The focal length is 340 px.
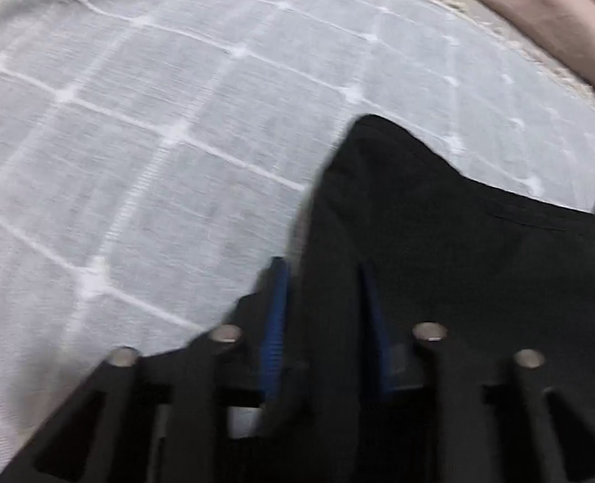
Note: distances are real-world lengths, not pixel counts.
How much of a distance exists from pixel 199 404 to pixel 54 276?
7.6 centimetres

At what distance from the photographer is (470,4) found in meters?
0.33

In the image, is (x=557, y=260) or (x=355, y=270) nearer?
(x=355, y=270)

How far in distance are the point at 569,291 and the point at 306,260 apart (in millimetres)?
163

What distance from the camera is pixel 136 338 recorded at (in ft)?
0.32

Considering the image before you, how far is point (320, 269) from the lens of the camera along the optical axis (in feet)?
0.38

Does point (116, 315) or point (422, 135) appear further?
point (422, 135)

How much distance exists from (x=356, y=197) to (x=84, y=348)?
121mm

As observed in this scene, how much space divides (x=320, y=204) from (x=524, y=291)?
0.379ft

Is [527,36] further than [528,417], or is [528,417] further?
[527,36]

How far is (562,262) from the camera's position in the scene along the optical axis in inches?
6.30

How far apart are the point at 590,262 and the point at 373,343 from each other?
0.20 m

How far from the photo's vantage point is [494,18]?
13.09 inches

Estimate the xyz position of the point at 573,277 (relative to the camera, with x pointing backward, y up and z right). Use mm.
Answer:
(-157, -30, 167)

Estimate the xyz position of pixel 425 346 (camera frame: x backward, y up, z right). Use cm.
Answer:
(-7.3, -2.6, 2.9)

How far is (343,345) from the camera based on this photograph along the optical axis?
95 mm

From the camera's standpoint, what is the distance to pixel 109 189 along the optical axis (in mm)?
116

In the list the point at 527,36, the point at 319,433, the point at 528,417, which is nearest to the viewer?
the point at 528,417

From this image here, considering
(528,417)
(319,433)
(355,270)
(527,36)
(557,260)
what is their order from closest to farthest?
(528,417), (319,433), (355,270), (557,260), (527,36)

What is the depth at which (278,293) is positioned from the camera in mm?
93

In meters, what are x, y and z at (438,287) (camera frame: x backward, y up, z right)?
(-0.136, -0.021, 0.060)

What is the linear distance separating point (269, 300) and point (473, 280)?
101 millimetres

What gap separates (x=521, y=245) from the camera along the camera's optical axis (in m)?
0.16
